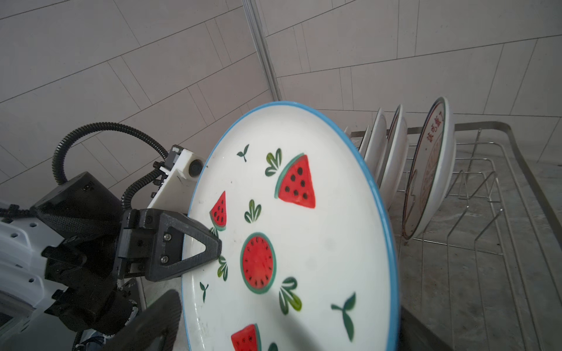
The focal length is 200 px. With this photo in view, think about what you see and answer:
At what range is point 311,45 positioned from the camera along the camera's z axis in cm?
61.4

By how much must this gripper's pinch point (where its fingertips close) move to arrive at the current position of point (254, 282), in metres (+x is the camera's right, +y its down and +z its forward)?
(-0.011, 0.013, 0.050)

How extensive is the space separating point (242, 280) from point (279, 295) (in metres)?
0.042

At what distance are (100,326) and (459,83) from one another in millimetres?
832

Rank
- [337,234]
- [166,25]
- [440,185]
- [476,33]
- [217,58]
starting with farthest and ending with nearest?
[217,58] → [166,25] → [476,33] → [440,185] → [337,234]

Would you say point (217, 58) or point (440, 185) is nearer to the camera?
point (440, 185)

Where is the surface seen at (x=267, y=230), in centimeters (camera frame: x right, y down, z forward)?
(-0.3, 2.8, 14.2)

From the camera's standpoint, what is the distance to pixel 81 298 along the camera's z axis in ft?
0.983

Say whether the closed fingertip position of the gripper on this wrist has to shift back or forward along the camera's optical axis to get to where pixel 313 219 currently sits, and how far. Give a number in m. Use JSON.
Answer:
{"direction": "forward", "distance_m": 0.018}

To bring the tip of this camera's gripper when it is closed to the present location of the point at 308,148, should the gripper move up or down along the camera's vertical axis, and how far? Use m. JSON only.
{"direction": "up", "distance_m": 0.073}

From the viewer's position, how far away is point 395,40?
0.455 meters

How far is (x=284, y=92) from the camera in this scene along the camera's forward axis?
0.822 m

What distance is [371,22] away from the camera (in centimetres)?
46.8

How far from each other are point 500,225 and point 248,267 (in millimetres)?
422

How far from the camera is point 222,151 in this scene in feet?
0.645

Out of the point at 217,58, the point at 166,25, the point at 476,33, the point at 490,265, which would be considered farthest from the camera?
the point at 217,58

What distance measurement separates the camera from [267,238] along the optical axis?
0.460 ft

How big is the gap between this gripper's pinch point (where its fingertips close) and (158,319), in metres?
0.046

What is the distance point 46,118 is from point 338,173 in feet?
2.411

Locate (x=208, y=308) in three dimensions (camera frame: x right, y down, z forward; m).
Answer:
(-0.057, 0.102, 0.181)

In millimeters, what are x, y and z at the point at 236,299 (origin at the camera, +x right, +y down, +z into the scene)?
(-27, 82, 157)

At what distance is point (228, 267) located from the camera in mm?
172

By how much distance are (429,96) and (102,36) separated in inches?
32.82

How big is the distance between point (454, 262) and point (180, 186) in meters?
0.413

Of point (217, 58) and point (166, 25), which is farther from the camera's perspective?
point (217, 58)

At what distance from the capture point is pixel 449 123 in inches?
8.71
